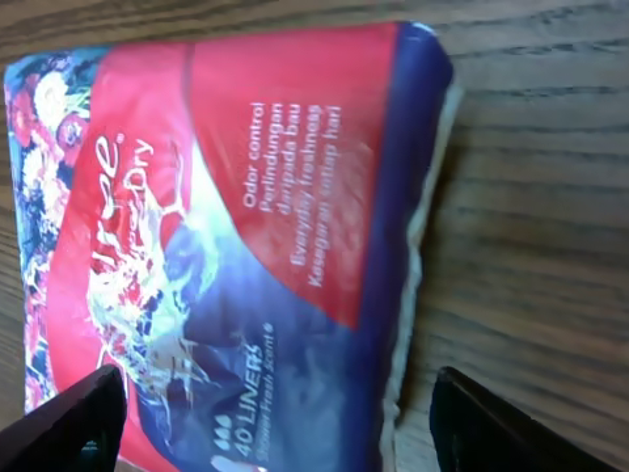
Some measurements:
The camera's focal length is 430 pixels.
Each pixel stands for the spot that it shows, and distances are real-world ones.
Input: How far do you reckon point (358, 314) is from point (312, 202)? Tell me briefly.
Output: My estimate is 2.5 cm.
Input: Has point (358, 314) got more than 7 cm of space between it and the camera?
Output: yes
Input: Estimate depth: point (518, 387). Tell me briefly.
Output: Looks like 13.8 cm.
Input: depth of point (312, 202)
Tell me briefly.
Output: Around 8.8 cm.
Input: Compute the depth of point (313, 266) in camera coordinates. Tell me briefly.
Output: It's roughly 9.0 cm from the lens.
Input: depth of point (464, 348)
Tell me briefly.
Output: Looks like 14.1 cm.
